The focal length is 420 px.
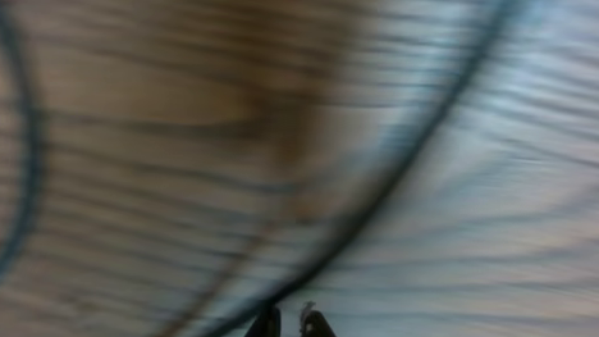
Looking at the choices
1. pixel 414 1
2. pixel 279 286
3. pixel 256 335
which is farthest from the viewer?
pixel 279 286

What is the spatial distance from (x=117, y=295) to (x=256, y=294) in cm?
4.5

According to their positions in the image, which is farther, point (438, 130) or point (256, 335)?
point (438, 130)

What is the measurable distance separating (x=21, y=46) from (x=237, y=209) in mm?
73

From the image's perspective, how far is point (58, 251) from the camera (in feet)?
0.418

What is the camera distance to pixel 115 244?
125mm

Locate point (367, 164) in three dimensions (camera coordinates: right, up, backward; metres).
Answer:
(0.018, 0.001, -0.112)

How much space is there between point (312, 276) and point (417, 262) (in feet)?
0.101

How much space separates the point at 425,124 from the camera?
108 mm

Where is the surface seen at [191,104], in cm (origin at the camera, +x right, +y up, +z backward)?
(-2.9, 1.7, -11.2)

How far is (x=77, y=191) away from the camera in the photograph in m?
0.121

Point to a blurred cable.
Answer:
(33,145)

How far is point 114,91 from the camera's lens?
11.3 cm

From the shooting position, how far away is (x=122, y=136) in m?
0.116

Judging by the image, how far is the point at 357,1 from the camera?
0.102 meters

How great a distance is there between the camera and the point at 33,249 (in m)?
0.128

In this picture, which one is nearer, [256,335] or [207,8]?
[256,335]

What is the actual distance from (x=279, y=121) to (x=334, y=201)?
27mm
